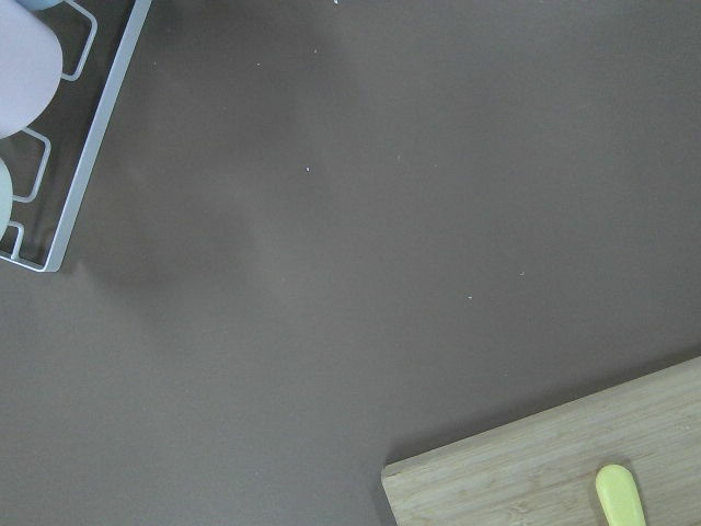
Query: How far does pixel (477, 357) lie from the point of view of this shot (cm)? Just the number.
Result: 32.5
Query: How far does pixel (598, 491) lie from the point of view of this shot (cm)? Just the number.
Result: 29.5
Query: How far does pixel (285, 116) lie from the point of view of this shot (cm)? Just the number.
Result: 33.9
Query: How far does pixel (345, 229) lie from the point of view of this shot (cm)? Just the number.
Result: 33.4
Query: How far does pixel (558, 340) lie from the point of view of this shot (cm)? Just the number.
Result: 32.1
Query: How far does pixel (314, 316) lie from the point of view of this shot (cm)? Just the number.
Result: 33.6
